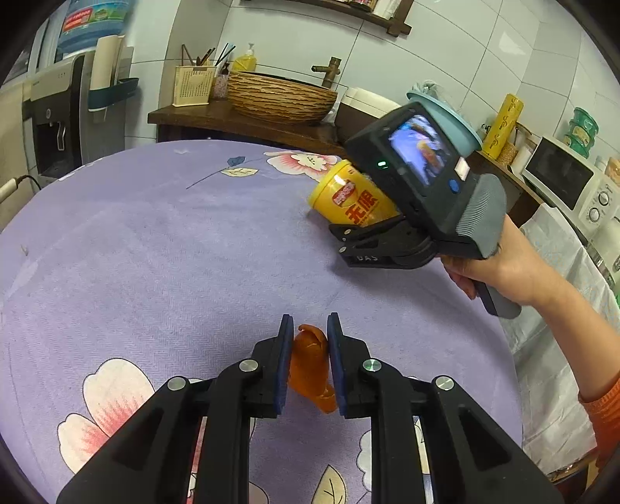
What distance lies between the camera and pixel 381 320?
22.3 cm

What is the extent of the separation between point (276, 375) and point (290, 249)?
0.183 meters

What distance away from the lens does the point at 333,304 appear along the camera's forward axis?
0.219m

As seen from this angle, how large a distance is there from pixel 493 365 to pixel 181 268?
1.232ft

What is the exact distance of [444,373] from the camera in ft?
0.646

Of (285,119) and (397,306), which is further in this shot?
(285,119)

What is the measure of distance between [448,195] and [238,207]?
217 mm

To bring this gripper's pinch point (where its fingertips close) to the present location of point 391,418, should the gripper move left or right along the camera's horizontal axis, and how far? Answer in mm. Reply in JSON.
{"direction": "right", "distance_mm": 21}

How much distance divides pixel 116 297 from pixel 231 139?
0.628 metres

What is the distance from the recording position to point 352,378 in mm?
72

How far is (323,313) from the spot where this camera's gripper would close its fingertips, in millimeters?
80

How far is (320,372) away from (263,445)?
7.3 cm

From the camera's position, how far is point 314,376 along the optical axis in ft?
0.370

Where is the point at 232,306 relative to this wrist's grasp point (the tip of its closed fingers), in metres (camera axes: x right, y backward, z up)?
(-0.064, -0.053, -0.004)

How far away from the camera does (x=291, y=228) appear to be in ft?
0.881

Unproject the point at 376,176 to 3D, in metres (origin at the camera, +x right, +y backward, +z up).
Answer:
(0.042, -0.146, 0.054)

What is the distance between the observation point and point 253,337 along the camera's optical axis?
17.2 centimetres

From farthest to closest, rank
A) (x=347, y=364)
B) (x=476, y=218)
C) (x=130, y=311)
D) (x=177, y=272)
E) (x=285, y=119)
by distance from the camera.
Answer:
(x=285, y=119) > (x=177, y=272) > (x=130, y=311) > (x=476, y=218) > (x=347, y=364)

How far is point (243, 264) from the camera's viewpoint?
216 mm

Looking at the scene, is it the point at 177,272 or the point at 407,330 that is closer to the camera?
the point at 177,272

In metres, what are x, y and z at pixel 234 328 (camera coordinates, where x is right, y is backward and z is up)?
(-0.060, -0.172, -0.053)

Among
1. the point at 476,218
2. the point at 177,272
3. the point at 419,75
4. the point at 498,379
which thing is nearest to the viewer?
the point at 476,218

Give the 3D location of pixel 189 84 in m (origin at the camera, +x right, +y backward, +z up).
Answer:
(-0.419, -0.565, 0.598)

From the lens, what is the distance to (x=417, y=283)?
280mm

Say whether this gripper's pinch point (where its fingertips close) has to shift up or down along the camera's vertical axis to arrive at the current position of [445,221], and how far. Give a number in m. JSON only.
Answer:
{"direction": "up", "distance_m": 0.059}

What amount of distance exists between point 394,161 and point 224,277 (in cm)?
16.3

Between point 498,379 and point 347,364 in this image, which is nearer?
point 347,364
